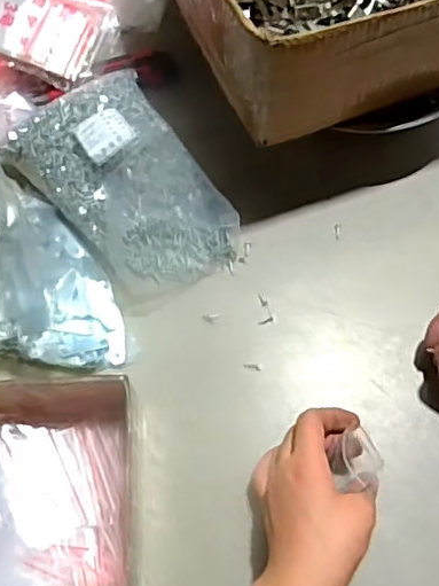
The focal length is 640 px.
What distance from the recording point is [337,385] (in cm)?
54.6

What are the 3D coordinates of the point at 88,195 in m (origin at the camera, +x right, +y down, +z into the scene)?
(-0.115, -0.087, 0.573)

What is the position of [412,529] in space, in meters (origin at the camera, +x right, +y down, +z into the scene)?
(0.151, 0.184, 0.493)

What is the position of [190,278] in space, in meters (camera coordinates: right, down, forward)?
(-0.026, -0.014, 0.588)

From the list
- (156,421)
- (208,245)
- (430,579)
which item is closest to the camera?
(430,579)

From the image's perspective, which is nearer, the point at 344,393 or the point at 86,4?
the point at 344,393

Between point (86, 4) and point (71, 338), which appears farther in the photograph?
point (86, 4)

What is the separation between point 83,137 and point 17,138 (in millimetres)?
84

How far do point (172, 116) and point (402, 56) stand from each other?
27.1cm

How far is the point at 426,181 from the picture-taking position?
618 millimetres

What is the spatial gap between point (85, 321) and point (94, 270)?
48mm

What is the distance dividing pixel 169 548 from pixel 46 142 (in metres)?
0.366

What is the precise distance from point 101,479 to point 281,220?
28.5cm

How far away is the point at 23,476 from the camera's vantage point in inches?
19.68

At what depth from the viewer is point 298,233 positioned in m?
0.609

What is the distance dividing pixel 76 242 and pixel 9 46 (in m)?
0.226

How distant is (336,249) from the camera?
1.977 feet

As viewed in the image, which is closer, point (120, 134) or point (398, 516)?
point (398, 516)

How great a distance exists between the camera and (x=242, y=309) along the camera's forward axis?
1.888ft

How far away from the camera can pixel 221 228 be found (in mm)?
597

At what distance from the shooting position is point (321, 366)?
0.555 m

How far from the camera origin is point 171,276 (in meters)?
0.589

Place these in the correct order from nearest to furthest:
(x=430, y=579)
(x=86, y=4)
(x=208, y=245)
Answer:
(x=430, y=579) < (x=208, y=245) < (x=86, y=4)
